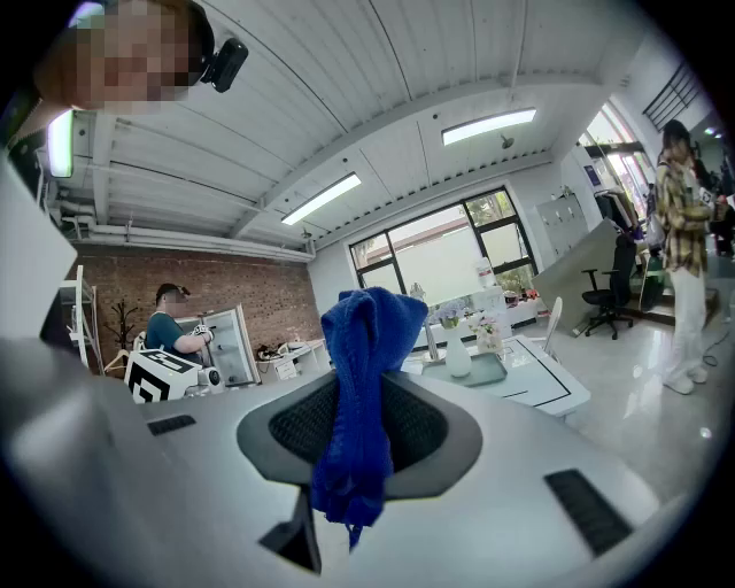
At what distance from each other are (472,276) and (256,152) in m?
3.82

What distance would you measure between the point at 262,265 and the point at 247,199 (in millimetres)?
1429

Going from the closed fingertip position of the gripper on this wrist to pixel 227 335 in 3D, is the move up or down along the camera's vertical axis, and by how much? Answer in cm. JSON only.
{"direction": "down", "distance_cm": 41.8}

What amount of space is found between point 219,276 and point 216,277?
0.06 metres

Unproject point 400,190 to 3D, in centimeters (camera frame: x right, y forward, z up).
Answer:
(62.7, 283.3, 178.5)

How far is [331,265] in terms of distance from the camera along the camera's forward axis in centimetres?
402.3

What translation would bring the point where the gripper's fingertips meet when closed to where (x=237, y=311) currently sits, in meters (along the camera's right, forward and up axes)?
(-1.307, 1.434, -0.176)

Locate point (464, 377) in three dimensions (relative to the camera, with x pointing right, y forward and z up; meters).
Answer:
(0.396, 0.594, -0.350)

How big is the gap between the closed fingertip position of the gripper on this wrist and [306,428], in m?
0.05

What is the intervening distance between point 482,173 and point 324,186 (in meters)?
2.82

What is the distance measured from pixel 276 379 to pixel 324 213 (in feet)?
9.38

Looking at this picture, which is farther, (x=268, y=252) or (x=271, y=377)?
(x=268, y=252)

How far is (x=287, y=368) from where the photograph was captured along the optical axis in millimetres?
2300

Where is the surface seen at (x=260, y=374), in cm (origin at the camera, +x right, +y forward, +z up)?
(-160.6, 226.1, -130.7)

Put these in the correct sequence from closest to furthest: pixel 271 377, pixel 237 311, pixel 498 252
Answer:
pixel 237 311
pixel 271 377
pixel 498 252

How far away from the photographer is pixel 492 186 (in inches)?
103.03

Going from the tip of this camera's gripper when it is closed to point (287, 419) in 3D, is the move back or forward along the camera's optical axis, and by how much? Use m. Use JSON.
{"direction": "back", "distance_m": 0.046}

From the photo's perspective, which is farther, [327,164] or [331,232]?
[331,232]

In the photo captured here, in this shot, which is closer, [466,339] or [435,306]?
[466,339]

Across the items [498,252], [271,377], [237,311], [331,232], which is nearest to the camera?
[237,311]

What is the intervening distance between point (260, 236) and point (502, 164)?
475.1cm

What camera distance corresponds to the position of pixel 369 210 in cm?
333.9

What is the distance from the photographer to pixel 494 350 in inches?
26.91

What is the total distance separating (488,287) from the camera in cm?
237.9

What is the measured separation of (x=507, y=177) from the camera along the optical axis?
2373 mm

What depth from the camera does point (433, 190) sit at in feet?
9.46

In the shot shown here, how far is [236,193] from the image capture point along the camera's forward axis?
176.1cm
